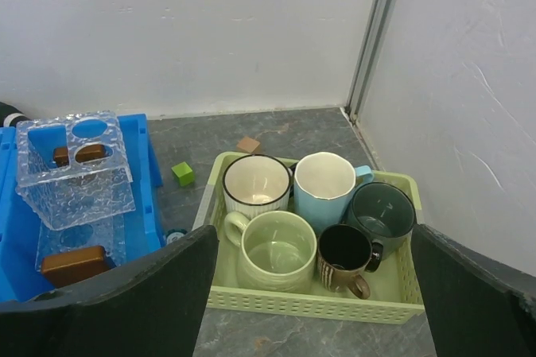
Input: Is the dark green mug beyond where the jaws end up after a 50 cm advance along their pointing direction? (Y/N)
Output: N.
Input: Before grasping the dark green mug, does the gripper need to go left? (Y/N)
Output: N.
